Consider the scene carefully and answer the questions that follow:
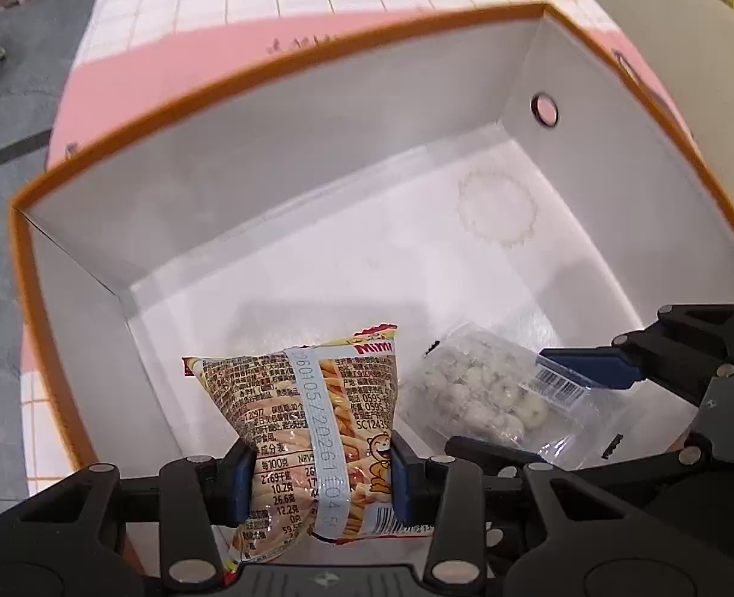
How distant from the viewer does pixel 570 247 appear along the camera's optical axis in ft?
0.92

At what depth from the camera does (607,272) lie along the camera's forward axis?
27.5cm

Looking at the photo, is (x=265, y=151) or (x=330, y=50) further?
(x=265, y=151)

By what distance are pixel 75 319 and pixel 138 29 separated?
0.34 m

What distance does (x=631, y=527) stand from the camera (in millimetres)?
63

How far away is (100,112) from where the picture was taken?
0.990 feet

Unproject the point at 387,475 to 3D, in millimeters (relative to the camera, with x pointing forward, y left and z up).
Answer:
(119, -6, -49)

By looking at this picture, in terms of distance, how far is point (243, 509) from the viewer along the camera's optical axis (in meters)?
0.10

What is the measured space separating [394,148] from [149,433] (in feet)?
0.71

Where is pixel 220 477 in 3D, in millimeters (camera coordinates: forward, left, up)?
(100, 36, -44)

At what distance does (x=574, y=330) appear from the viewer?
0.26 meters

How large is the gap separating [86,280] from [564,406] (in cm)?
23.5

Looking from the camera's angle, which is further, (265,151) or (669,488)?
(265,151)

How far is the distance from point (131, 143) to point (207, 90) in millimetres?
38

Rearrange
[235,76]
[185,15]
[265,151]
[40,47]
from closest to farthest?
1. [235,76]
2. [265,151]
3. [185,15]
4. [40,47]

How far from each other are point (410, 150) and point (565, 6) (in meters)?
0.34

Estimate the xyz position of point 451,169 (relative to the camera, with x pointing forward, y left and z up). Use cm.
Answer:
(29.1, -5.7, 8.7)

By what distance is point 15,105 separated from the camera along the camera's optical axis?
820mm

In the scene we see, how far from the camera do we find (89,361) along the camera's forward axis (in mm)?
160

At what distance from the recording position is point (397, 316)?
254mm

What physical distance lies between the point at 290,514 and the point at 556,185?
0.900 feet

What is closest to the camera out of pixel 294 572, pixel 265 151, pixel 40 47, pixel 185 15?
pixel 294 572

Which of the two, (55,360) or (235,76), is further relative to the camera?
(235,76)
